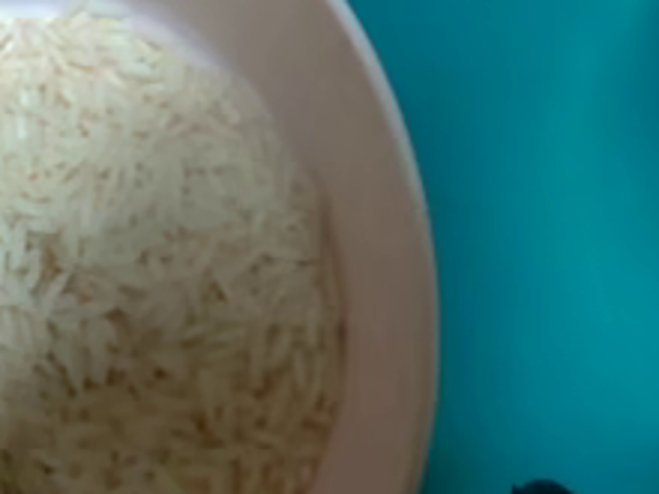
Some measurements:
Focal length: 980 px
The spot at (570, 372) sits 0.136 meters from the camera.
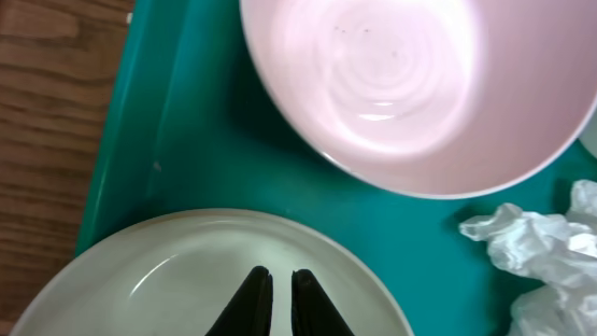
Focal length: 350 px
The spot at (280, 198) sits 0.144 meters from the camera.
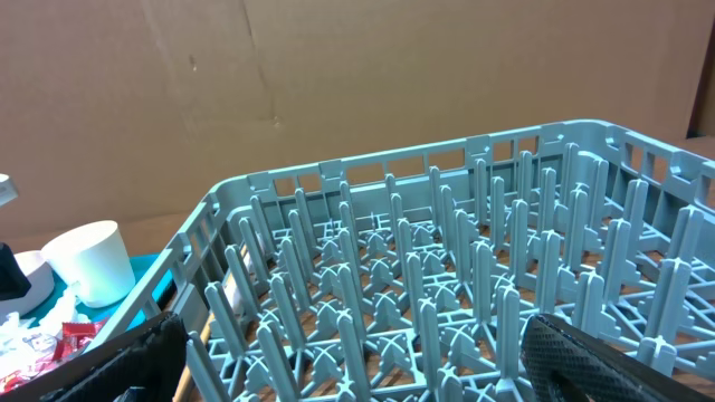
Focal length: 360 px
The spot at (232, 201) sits 0.460 meters from the camera.
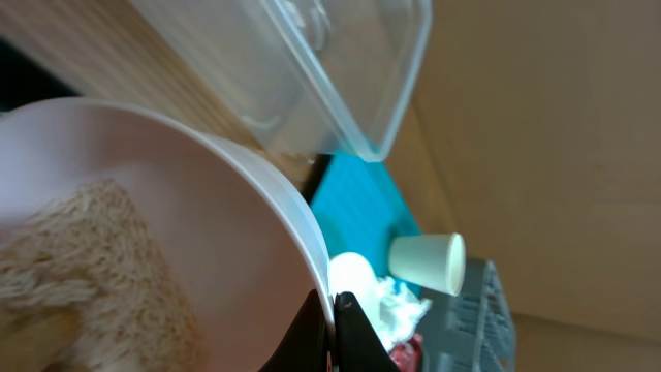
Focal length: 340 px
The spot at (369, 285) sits 0.373 meters from the camera.
